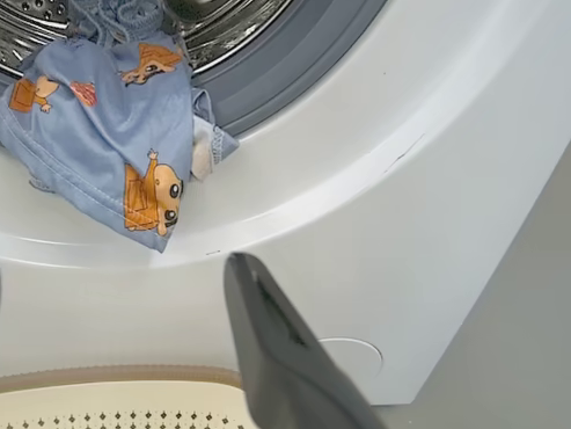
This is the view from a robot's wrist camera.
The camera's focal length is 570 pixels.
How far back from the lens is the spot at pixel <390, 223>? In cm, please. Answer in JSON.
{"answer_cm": 40.0}
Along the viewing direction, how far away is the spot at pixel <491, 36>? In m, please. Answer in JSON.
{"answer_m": 0.334}
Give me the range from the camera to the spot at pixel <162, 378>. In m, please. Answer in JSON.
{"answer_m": 0.417}
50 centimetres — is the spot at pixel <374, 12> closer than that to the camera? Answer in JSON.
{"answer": true}
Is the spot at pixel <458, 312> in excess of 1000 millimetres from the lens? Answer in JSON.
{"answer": false}
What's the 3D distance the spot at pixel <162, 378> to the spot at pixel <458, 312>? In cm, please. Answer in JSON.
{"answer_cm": 23.0}
